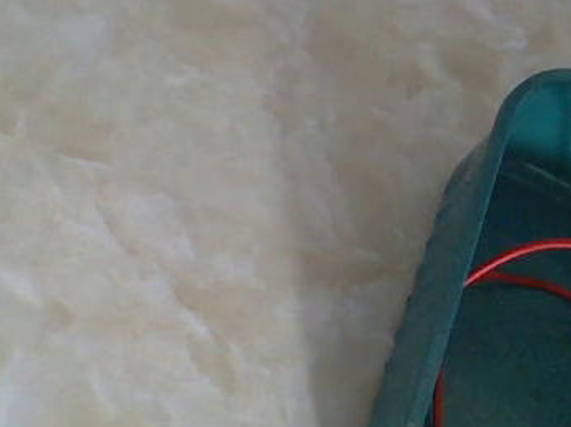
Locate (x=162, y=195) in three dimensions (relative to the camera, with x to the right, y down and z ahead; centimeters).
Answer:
(-5.3, -0.8, 27.9)

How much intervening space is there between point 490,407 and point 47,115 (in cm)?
22.9

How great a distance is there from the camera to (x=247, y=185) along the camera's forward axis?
0.963ft

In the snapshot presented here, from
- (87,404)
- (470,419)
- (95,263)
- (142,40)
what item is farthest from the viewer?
(142,40)

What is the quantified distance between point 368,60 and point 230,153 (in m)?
0.10

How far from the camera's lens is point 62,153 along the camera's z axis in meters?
0.27

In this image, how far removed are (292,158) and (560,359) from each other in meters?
0.15

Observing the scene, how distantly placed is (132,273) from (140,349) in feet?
0.10

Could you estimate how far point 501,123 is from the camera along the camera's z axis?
26.7cm

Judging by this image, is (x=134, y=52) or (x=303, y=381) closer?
(x=303, y=381)

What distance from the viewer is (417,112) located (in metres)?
0.34

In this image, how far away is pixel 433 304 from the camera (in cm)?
23.8

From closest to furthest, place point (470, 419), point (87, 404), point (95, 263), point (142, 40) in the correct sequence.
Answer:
point (87, 404)
point (95, 263)
point (470, 419)
point (142, 40)

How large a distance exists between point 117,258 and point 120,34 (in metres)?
0.11

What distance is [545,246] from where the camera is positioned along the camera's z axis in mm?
315

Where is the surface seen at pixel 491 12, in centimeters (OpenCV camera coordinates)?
(11.7, -11.5, 38.7)

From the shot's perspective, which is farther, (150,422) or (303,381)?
(303,381)

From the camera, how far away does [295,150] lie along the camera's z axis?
1.013 feet

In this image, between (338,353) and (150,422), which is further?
(338,353)

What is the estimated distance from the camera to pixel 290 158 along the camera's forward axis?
0.31m

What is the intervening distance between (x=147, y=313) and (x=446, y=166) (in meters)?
0.17

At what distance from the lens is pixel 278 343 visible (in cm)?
27.0

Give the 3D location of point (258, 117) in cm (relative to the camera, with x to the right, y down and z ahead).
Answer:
(-1.3, -4.5, 31.0)
